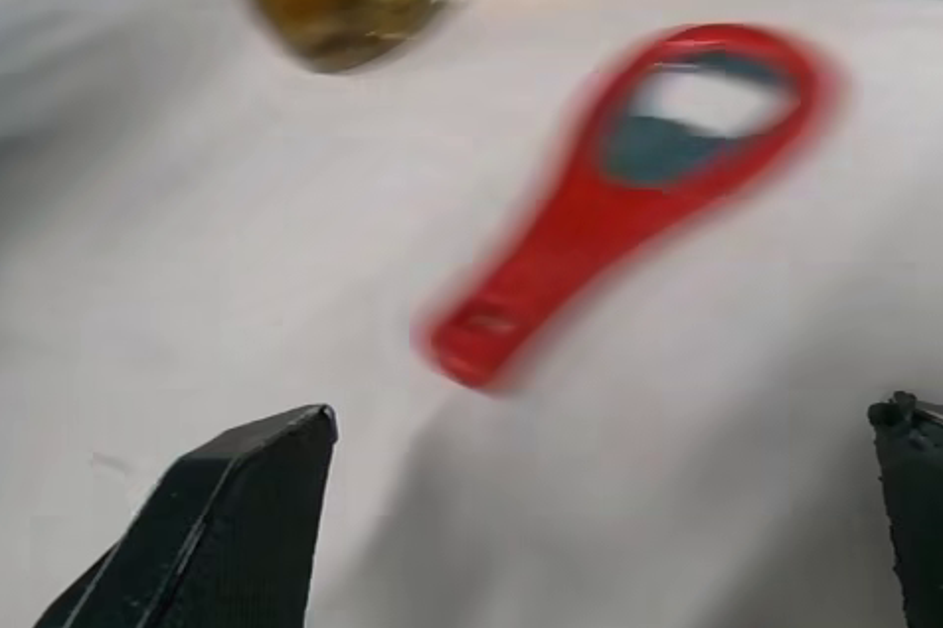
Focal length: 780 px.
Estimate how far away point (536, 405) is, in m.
0.121
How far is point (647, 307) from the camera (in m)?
0.125
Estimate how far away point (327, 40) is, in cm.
19.1
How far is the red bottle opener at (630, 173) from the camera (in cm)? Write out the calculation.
Real size ~ 8.9 cm
Opposite edges: (429, 352), (784, 38)
Apparent size = sqrt((784 - 429)**2 + (352 - 38)**2) = 474 px
Distance = focal length * real size / apparent size = 780 * 8.9 / 474 = 14.6 cm
